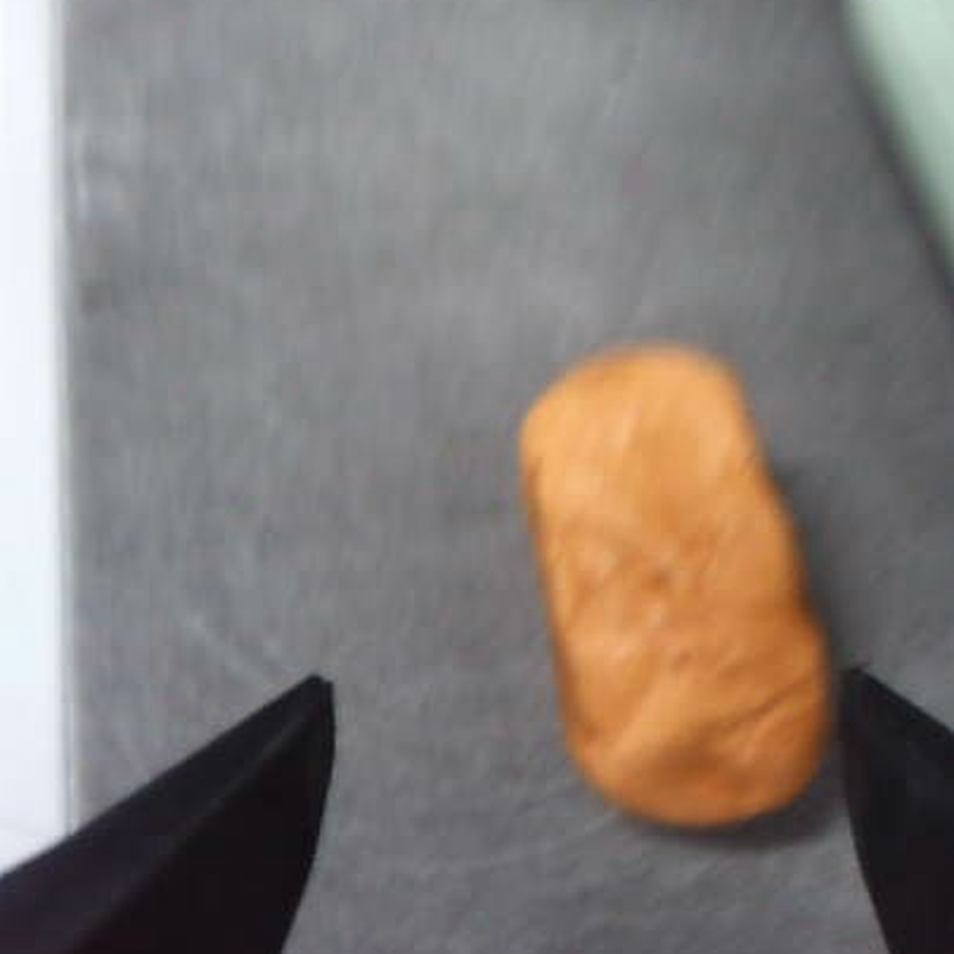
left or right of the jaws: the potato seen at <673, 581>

right

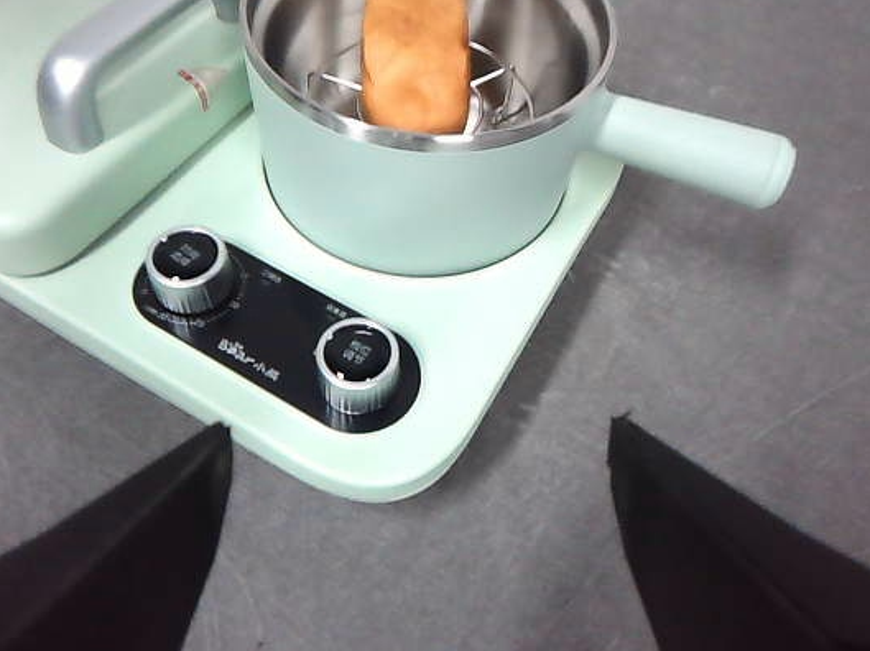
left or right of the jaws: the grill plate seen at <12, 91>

left

